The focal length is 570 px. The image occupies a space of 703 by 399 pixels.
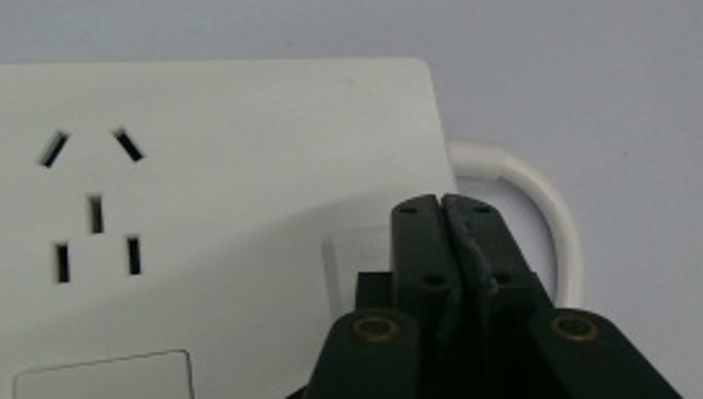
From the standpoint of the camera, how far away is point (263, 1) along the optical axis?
0.555 ft

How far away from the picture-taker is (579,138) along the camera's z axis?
0.173 meters

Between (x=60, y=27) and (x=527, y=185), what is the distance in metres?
0.131

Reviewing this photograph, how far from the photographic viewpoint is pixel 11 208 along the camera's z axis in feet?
0.375

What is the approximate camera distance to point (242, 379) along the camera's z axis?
11.1cm

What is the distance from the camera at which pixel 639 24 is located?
0.632ft

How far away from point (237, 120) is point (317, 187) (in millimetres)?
23

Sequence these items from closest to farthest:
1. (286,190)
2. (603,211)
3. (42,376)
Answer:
1. (42,376)
2. (286,190)
3. (603,211)

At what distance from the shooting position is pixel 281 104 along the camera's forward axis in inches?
5.18

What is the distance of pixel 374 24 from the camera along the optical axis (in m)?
0.173

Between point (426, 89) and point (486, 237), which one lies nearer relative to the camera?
point (486, 237)

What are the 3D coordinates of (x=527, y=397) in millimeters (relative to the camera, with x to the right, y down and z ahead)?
(24, 27, 72)

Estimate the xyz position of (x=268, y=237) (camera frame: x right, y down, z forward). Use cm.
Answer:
(-1.7, 0.8, 12.1)

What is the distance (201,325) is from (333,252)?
30 mm

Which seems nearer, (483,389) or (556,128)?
(483,389)

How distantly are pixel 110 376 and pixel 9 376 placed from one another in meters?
0.017

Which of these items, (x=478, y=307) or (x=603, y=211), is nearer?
(x=478, y=307)

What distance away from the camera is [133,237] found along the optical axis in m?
0.117

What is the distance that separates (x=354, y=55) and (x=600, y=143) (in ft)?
0.269

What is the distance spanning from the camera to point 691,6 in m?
0.200

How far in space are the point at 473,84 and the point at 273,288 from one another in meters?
0.094

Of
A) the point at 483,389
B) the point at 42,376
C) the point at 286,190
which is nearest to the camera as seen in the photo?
the point at 483,389

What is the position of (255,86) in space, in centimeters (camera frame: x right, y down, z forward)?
(-2.1, -2.5, 13.2)
